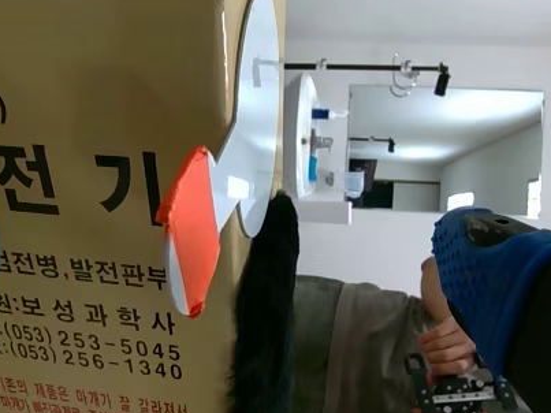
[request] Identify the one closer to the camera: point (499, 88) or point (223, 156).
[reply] point (223, 156)
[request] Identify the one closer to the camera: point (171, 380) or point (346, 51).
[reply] point (171, 380)
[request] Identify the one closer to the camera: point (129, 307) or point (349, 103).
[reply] point (129, 307)
